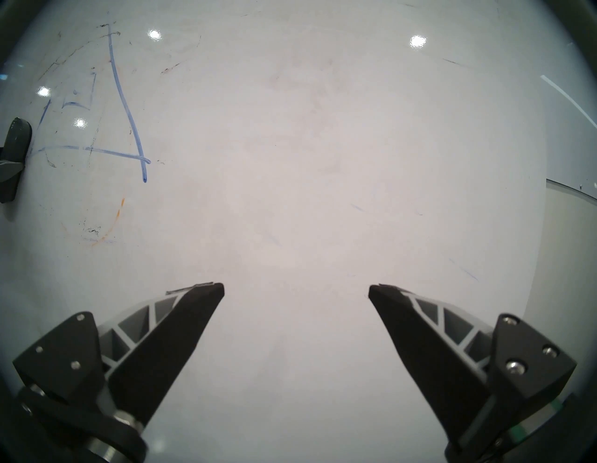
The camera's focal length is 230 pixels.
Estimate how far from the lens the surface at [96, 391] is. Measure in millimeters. 39
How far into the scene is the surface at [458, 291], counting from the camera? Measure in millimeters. 213
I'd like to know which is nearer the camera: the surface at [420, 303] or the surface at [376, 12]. surface at [420, 303]
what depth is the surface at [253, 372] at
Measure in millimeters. 227
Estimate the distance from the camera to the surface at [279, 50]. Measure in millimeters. 195
